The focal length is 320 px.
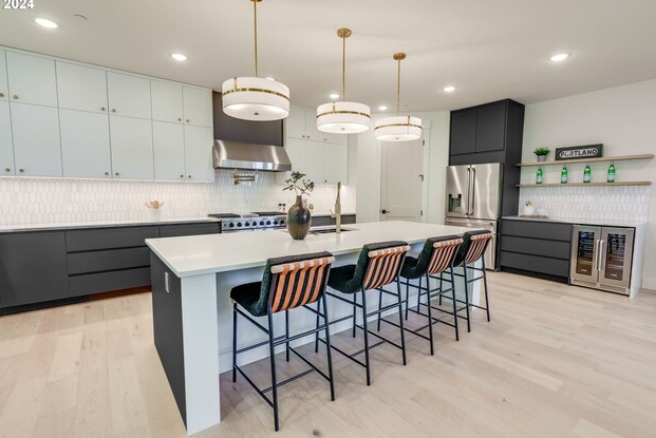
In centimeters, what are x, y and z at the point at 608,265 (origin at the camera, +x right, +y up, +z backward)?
(353, -58, -407)

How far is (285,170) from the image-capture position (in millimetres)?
4965

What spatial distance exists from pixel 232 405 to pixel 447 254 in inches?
73.2

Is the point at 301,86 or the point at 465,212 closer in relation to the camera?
the point at 301,86

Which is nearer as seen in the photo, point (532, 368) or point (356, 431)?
point (356, 431)

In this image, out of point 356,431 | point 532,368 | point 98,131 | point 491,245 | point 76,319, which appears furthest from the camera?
point 491,245

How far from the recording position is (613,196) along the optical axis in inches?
178

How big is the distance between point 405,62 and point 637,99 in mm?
3257

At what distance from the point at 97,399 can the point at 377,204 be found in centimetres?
482

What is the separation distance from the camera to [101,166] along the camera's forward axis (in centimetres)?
375

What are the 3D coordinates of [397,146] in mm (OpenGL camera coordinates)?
(1249, 1308, -5791)

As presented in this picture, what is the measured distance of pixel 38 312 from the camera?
3.26 meters

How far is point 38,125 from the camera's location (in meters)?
3.39

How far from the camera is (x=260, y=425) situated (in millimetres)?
1734

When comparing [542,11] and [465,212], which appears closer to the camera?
[542,11]

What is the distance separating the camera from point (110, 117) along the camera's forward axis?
3.78 meters

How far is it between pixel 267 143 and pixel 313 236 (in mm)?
2766

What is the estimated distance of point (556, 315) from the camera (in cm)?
334

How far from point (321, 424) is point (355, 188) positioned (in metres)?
4.55

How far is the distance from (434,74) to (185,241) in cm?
337

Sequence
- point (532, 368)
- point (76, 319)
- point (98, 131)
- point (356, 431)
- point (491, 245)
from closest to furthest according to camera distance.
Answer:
point (356, 431)
point (532, 368)
point (76, 319)
point (98, 131)
point (491, 245)

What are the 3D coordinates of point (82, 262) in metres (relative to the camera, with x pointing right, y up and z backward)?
(-2.66, -0.47, -3.45)

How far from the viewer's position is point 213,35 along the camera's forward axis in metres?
2.92
